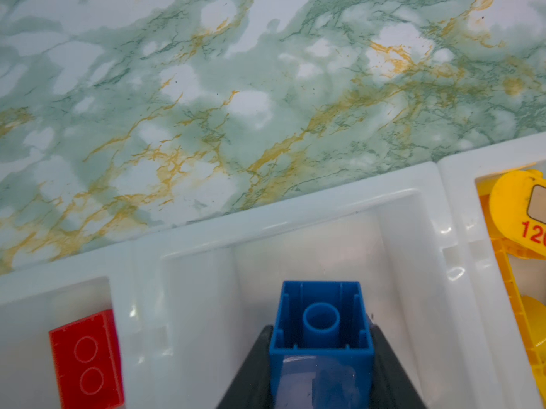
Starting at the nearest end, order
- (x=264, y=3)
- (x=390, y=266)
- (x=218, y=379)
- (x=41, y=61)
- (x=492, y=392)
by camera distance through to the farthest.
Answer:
(x=492, y=392)
(x=218, y=379)
(x=390, y=266)
(x=264, y=3)
(x=41, y=61)

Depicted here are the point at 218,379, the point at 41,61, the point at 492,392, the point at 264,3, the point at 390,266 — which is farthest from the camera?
the point at 41,61

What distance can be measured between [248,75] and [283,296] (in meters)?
0.154

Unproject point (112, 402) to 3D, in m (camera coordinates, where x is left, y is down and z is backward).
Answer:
(0.084, 0.100, -0.165)

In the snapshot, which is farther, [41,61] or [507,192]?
[41,61]

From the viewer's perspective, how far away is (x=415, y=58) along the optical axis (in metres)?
0.171

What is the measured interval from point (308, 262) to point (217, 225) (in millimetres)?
85

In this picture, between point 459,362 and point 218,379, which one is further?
point 218,379

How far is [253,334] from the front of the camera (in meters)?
0.173

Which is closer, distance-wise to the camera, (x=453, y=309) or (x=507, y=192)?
(x=453, y=309)

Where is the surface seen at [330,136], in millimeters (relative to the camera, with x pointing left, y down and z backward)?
(-42, -46, -178)

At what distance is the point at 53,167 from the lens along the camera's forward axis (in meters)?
0.211

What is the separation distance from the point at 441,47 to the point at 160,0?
0.216m

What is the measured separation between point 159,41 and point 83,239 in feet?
0.466

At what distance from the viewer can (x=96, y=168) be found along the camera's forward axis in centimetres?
20.6

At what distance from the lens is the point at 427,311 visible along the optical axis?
0.116 m

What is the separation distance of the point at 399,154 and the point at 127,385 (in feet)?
0.584

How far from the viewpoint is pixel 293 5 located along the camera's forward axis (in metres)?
0.191

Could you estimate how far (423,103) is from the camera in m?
0.168

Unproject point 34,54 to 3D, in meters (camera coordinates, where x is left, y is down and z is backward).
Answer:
(0.172, -0.104, -0.222)

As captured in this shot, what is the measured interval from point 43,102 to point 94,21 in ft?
0.222

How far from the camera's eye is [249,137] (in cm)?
18.8

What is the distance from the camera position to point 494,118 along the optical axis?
0.158 meters
